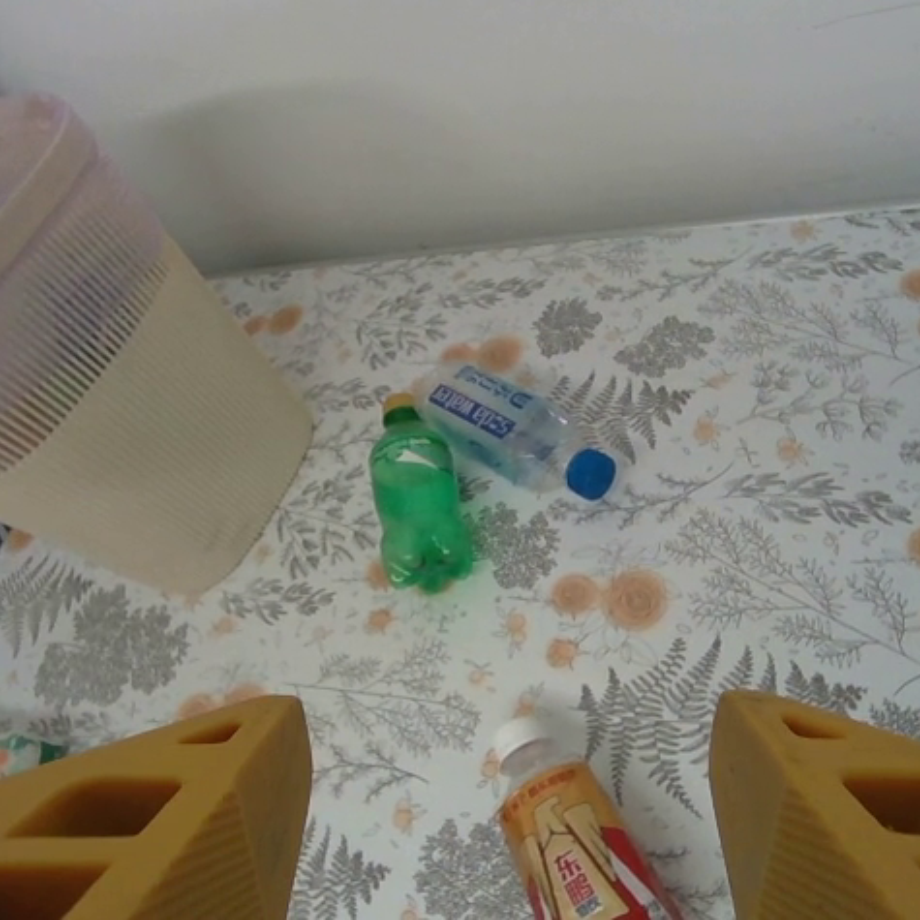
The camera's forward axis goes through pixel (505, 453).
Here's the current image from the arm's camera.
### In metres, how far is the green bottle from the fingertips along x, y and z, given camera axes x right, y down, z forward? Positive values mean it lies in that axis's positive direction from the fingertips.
(-0.050, 0.027, 0.404)

